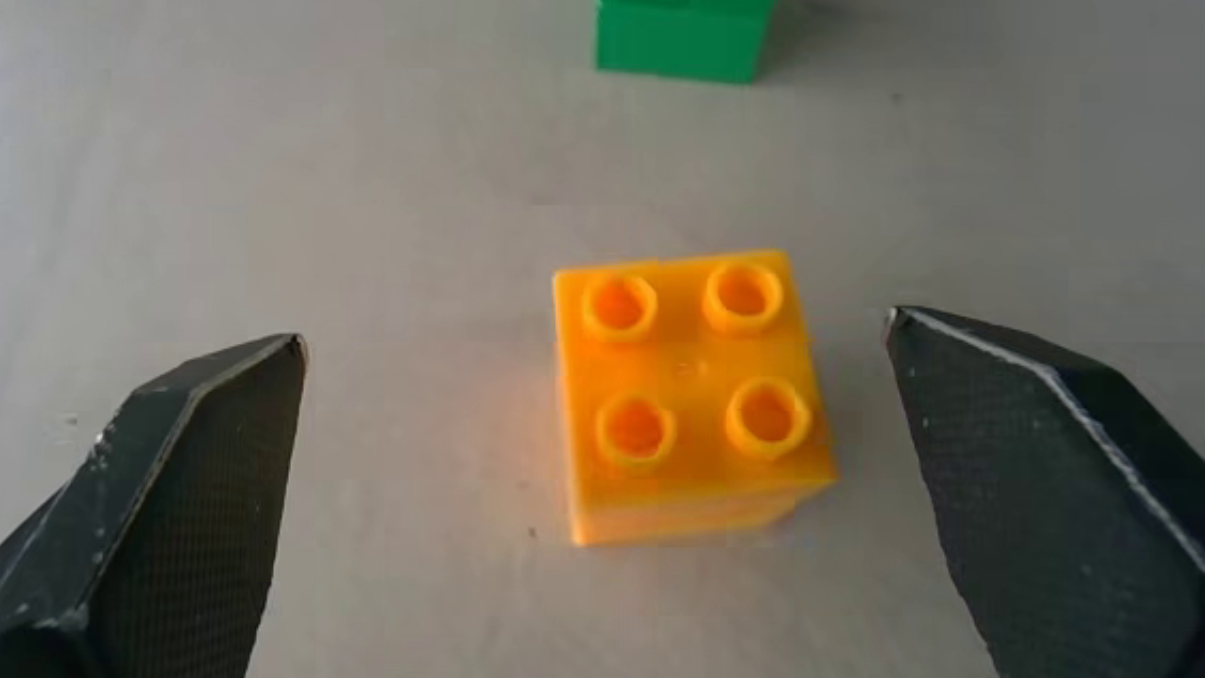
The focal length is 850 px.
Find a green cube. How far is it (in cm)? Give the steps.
Position in the image: (642, 39)
Edges: (597, 33), (759, 50)
Size in pixels = sqrt((759 - 597)**2 + (50 - 33)**2) = 163 px
Physical size ~ 3.0 cm
Depth = focal length * physical size / size in pixels = 850 * 3.0 / 163 = 15.6 cm
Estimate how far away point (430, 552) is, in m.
0.13
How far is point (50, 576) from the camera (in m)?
0.06
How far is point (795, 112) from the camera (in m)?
0.16
